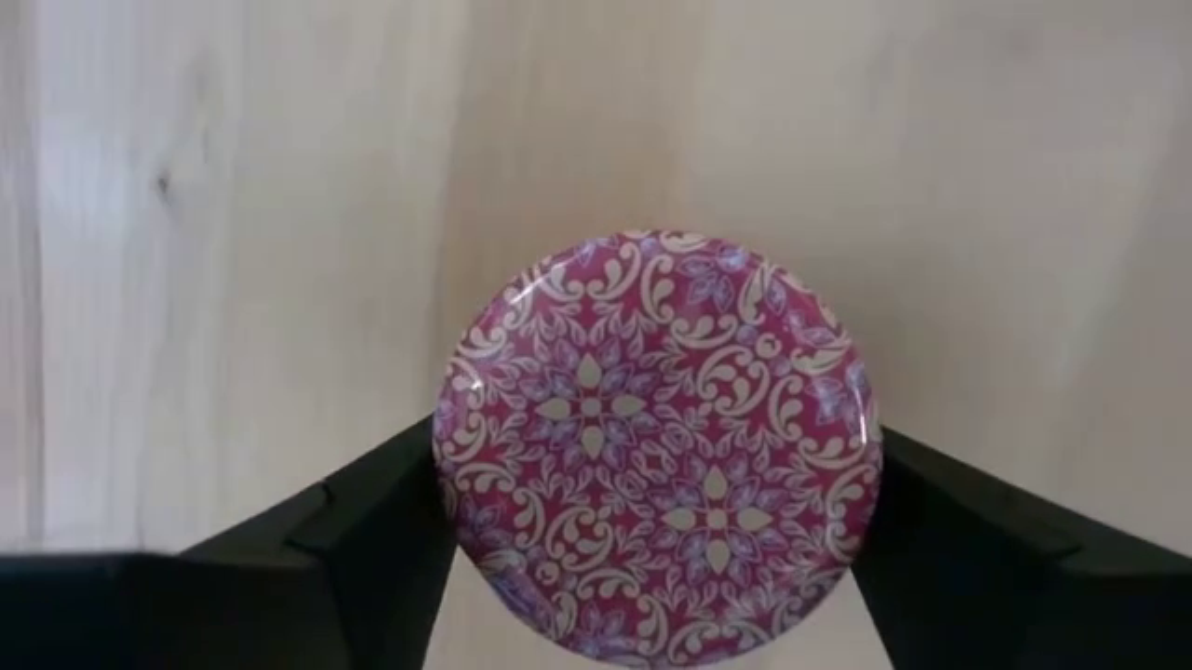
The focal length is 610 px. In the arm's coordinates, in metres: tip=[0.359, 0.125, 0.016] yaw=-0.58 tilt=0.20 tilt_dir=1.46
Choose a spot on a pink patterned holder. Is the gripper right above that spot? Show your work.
Pink patterned holder: at (660, 438)
Going straight down, the gripper lands at: (651, 435)
Gap right in the picture ≈ 0.001 m
Gap up in the picture ≈ 0.010 m
Picture right, in the arm's axes = (cos(yaw), sin(yaw)) = (cos(-0.58), sin(-0.58)) = (0.836, -0.548)
Picture up, in the arm's axes = (-sin(yaw), cos(yaw)) = (0.548, 0.836)
Move = gap right × picture right + gap up × picture up = 0.001 × (0.836, -0.548) + 0.010 × (0.548, 0.836) = (0.006, 0.008) m
New position = tip + move = (0.359, 0.125) + (0.006, 0.008) = (0.365, 0.133) m
Distance to move = √(0.006² + 0.008²) = 0.010 m
Lined up (within 0.02 m)? 0.010 < 0.02, so yes
